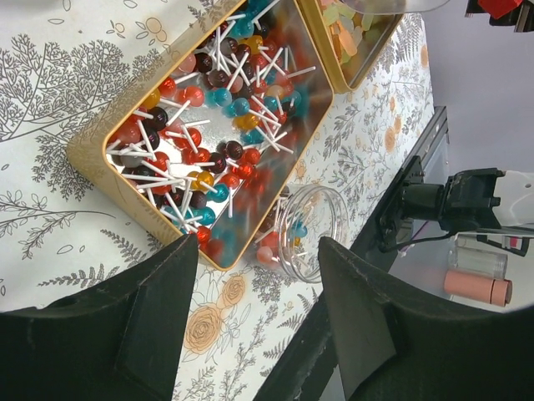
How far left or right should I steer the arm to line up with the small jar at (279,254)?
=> right by 1.7 cm
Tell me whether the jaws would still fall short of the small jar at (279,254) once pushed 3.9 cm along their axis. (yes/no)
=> yes
